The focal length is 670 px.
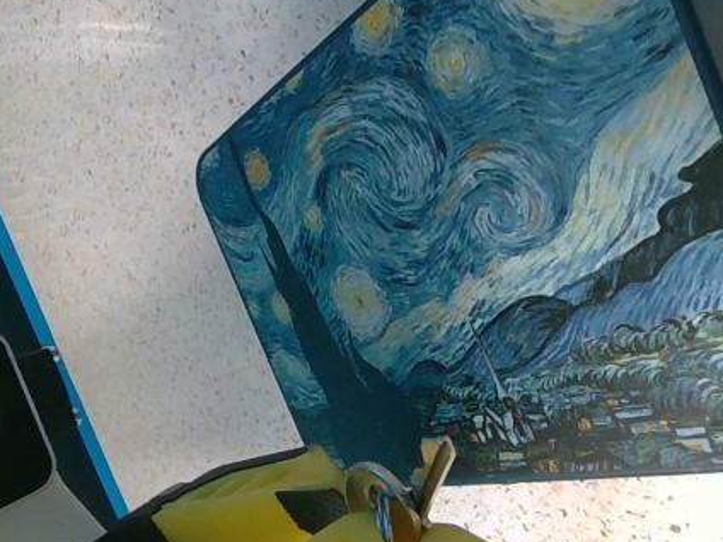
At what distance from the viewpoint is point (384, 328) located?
0.638 ft

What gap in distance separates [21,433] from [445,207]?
0.389 feet

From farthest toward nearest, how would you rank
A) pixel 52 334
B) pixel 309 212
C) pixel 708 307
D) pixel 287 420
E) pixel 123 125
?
pixel 52 334 > pixel 123 125 > pixel 287 420 > pixel 309 212 > pixel 708 307

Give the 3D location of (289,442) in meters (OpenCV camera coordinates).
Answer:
(-0.043, 0.103, 0.397)

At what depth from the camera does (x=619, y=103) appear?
128 mm

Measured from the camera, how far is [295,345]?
22.9cm

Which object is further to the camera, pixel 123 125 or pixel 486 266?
pixel 123 125

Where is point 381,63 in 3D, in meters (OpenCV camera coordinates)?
(0.005, -0.051, 0.167)

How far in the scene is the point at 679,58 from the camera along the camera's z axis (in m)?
0.118

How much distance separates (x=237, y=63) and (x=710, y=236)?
0.260 meters

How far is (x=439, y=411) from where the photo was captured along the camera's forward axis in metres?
0.188

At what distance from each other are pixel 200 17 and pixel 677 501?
304mm

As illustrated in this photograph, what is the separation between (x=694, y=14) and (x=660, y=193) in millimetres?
32

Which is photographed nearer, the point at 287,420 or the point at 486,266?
the point at 486,266

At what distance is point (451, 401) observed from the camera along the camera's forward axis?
0.184m

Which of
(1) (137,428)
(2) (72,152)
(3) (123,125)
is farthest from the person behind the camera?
(1) (137,428)

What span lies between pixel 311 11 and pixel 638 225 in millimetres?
199

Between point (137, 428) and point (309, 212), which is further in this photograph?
point (137, 428)

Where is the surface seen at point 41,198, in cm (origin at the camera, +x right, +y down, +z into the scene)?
(-26.2, -5.9, 56.5)

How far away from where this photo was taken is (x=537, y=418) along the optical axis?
0.163 metres

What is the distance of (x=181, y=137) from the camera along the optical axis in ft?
1.262

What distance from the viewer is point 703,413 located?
0.432 feet

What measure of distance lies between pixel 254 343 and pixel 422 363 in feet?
0.723
